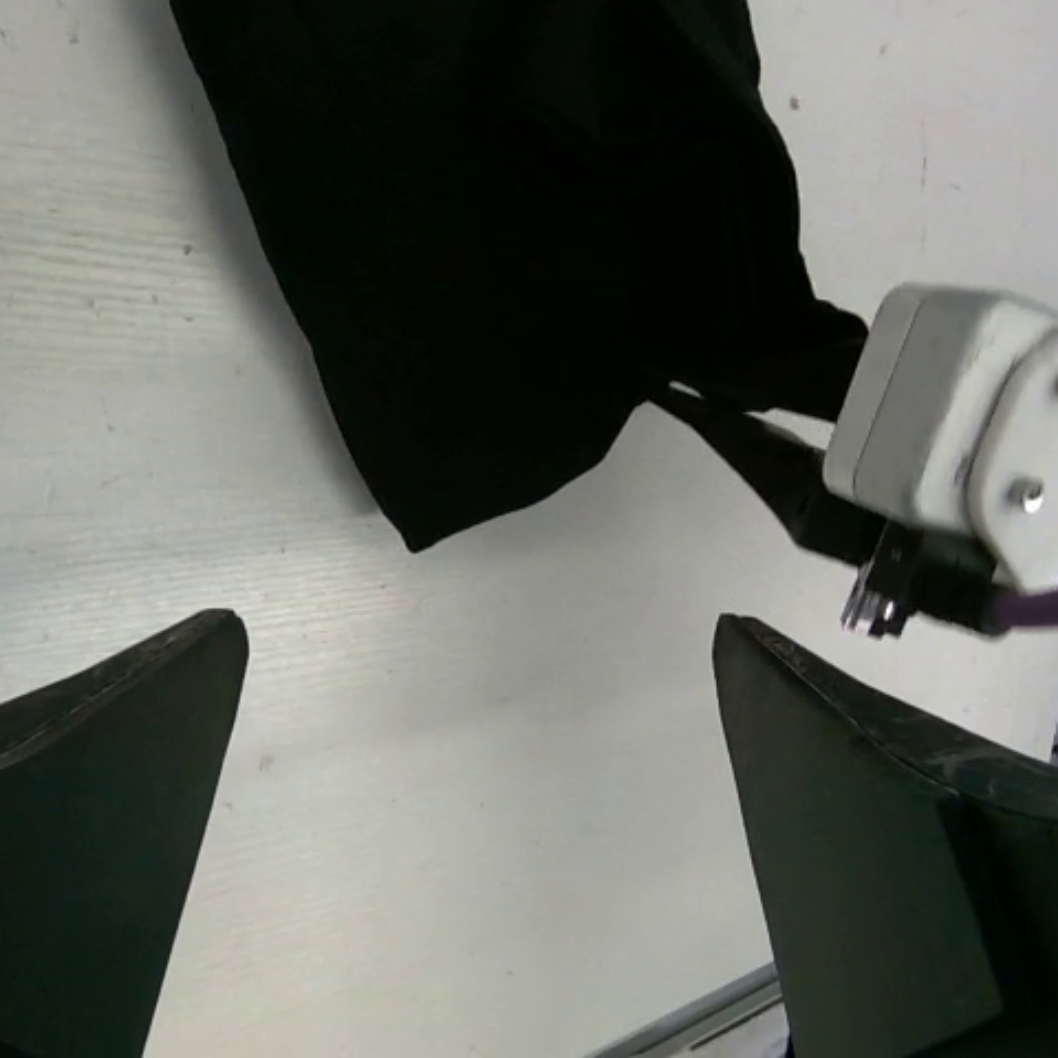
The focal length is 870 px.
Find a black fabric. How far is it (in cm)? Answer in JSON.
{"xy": [525, 203], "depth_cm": 30.0}
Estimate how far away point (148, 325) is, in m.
0.271
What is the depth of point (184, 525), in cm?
28.8
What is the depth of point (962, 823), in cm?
6.8
